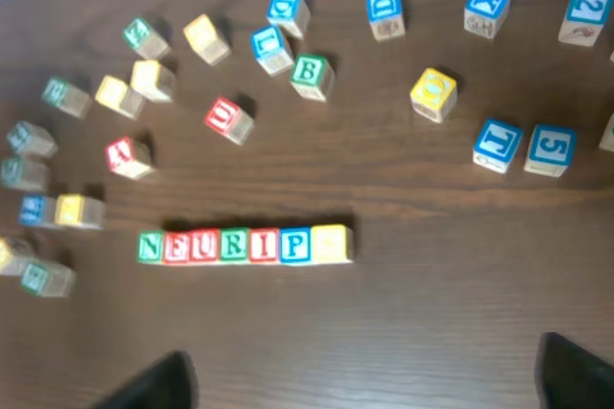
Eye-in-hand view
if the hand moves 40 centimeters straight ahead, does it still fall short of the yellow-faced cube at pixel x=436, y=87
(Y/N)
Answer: N.
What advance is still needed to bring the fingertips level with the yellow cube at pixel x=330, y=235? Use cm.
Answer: Around 24.9 centimeters.
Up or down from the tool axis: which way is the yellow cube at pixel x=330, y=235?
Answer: Down.
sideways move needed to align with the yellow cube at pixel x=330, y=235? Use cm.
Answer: Left: 2.2 centimeters.
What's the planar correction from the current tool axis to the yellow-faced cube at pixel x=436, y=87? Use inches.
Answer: Right: 2.7 inches, then up: 1.2 inches.
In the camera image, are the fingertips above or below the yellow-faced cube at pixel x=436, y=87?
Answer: Below.
